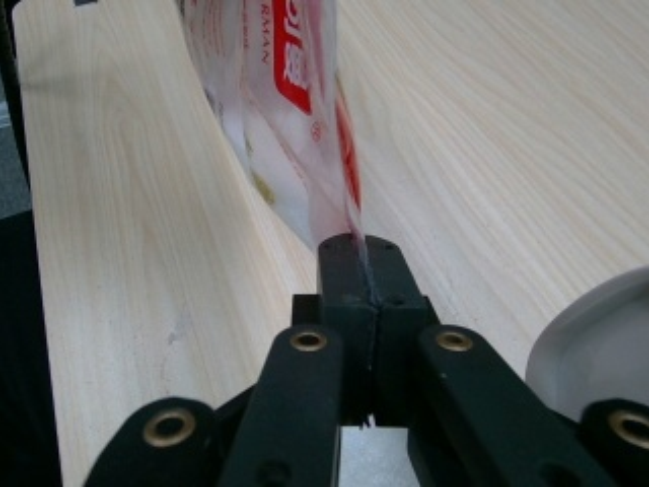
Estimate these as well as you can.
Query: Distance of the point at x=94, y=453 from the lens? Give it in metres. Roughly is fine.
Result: 0.22 m.
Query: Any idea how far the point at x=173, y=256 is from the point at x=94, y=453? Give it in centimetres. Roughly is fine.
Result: Somewhere around 11 cm.
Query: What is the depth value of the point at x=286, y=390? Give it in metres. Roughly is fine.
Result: 0.06 m or so.
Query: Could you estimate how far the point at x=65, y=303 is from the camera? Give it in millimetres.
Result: 258 mm, roughly.
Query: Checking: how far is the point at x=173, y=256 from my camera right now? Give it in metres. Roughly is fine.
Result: The point at x=173, y=256 sits about 0.28 m away.
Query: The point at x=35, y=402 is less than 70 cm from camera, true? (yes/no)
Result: Yes
